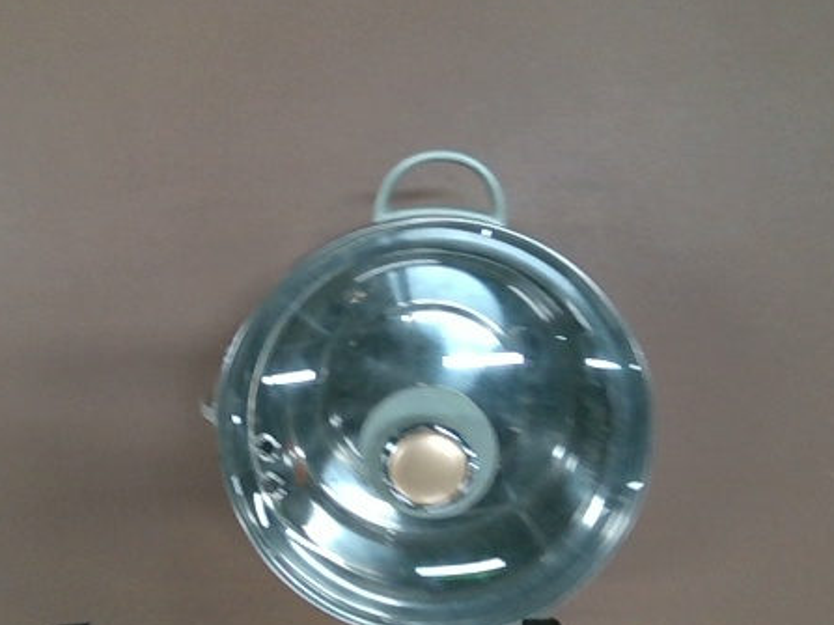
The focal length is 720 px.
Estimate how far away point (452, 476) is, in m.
0.352
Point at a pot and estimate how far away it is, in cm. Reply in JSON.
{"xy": [433, 452], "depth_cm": 35.2}
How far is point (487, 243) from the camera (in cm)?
39.6
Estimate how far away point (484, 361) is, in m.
0.499
